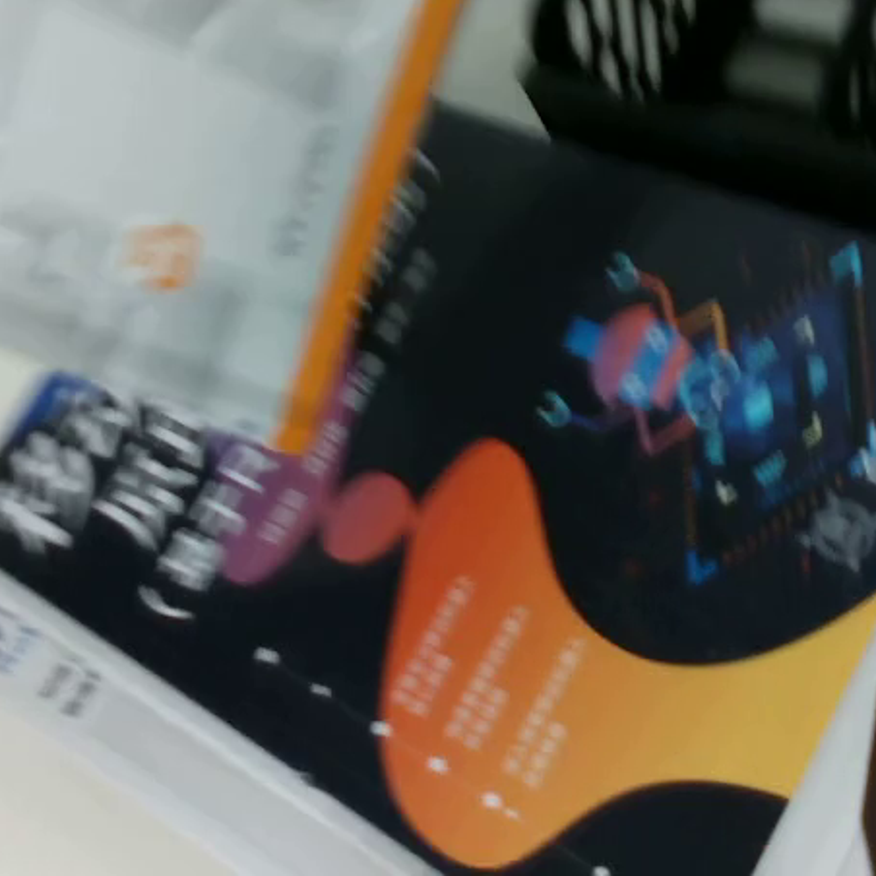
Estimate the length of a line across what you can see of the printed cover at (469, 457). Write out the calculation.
Real span ≈ 16.9 cm
Opposite edges: (314, 779), (612, 164)
Apparent span = √((612 − 314)² + (779 − 164)²) = 683 px
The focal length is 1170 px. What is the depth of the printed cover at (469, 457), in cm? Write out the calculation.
Distance = focal length × real span / apparent span = 1170 × 16.9 / 683 = 29.0 cm
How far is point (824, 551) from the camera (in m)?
0.253
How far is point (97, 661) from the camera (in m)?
0.325
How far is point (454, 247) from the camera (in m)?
0.312
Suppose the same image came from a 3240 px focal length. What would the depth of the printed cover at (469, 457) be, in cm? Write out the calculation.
Distance = focal length × real span / apparent span = 3240 × 16.9 / 683 = 80.2 cm
